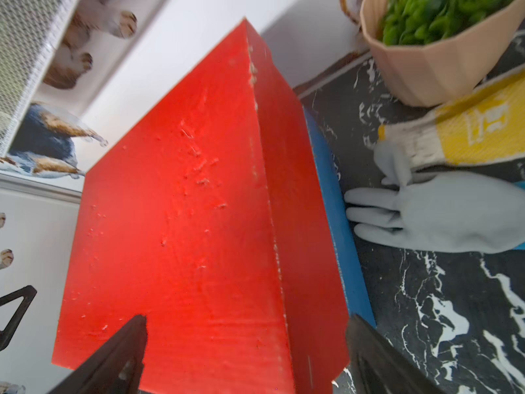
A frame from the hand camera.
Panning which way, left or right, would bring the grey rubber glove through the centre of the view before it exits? right
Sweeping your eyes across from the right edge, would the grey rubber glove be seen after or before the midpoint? before
